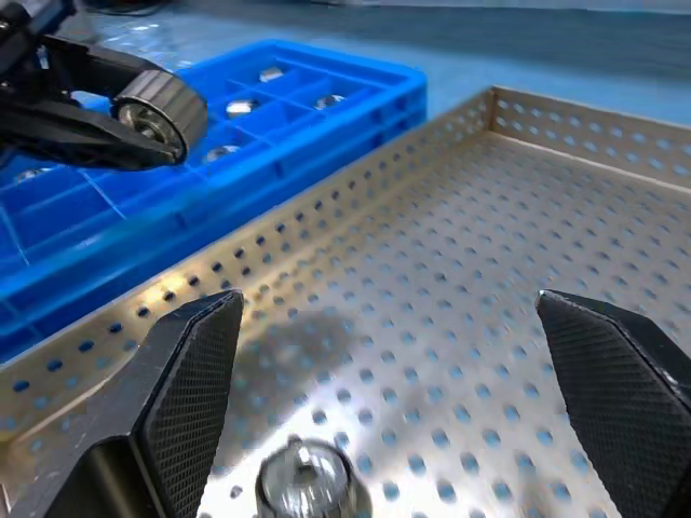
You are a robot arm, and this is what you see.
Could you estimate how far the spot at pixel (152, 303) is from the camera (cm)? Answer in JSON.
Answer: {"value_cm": 21.9}
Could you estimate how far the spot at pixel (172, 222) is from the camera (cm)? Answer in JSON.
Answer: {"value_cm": 23.2}
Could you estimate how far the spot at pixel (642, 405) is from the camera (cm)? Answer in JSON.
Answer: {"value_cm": 6.6}
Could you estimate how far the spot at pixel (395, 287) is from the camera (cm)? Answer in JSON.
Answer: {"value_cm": 24.3}
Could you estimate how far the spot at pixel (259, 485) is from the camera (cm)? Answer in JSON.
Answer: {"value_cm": 14.5}
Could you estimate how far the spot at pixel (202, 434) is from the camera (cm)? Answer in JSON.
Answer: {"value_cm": 7.4}
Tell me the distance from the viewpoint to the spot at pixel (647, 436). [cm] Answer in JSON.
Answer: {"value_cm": 6.5}
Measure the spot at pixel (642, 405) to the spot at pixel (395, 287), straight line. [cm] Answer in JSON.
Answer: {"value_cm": 17.8}
